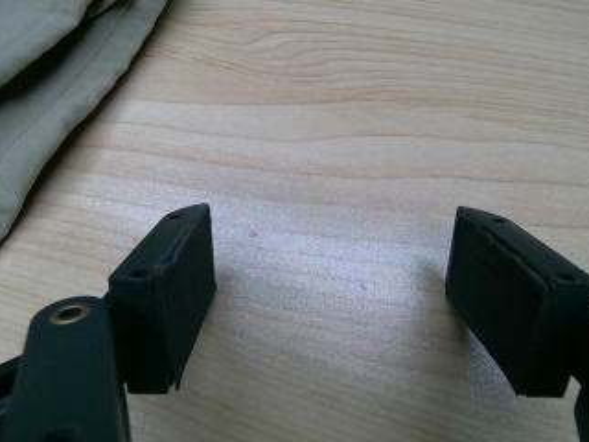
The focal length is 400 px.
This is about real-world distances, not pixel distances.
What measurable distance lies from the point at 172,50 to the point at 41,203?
0.240ft

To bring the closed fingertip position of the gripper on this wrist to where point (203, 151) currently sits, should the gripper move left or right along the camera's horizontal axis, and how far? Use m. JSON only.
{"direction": "left", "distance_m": 0.039}

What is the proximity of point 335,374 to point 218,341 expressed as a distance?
0.03m

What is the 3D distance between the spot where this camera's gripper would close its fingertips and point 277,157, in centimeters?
3.4

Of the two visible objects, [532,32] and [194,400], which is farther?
[532,32]

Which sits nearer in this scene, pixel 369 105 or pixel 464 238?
pixel 464 238

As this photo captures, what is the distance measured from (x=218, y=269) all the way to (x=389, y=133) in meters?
0.07

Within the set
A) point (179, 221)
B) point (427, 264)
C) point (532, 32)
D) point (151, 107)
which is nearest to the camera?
point (179, 221)

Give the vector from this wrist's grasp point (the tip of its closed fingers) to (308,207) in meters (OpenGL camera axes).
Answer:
(-0.006, 0.010, -0.005)

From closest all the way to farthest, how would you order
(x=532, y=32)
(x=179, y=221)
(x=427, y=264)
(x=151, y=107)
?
(x=179, y=221) < (x=427, y=264) < (x=151, y=107) < (x=532, y=32)

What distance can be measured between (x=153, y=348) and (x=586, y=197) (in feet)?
0.41

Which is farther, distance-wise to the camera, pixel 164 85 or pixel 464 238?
pixel 164 85

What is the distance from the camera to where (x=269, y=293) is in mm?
104

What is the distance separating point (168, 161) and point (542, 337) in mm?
107

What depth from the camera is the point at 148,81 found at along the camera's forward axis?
142 mm

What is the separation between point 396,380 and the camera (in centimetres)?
9.4

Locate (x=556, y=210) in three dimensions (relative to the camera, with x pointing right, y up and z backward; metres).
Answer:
(0.077, 0.003, -0.117)

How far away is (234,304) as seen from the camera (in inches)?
4.05

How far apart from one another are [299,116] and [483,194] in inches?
2.48

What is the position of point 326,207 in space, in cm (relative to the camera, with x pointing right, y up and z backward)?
(0.9, 0.4, -11.7)

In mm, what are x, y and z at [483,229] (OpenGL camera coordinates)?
(37, -2, -78)

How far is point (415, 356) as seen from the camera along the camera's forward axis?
97 mm

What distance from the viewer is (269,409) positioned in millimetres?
91

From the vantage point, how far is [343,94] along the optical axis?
139 millimetres

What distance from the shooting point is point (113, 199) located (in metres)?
0.12

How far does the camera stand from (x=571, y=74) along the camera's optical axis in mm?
145

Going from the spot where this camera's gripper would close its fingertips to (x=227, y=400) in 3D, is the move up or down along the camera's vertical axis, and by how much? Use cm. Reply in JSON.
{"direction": "down", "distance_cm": 3.5}
